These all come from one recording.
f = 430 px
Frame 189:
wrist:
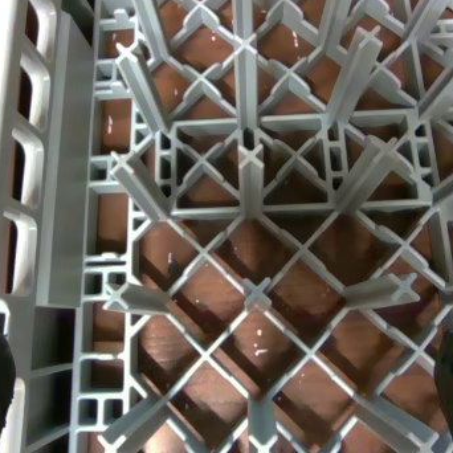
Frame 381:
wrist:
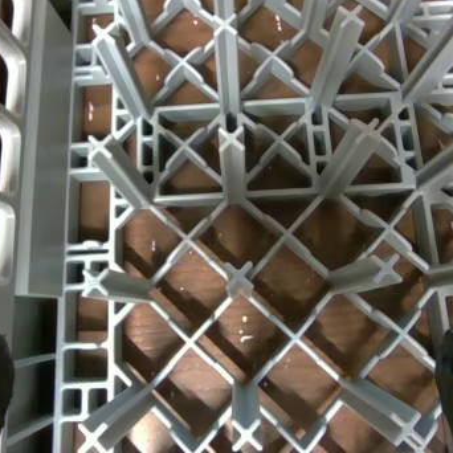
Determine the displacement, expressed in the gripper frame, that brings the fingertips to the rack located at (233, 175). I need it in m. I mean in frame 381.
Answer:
0.01 metres to the right, 0.01 metres up and 0.11 metres forward from the fingertips.
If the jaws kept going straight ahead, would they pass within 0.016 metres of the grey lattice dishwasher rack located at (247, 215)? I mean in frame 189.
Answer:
No
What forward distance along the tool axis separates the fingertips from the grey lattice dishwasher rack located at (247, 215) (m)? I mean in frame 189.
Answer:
0.14 metres more.
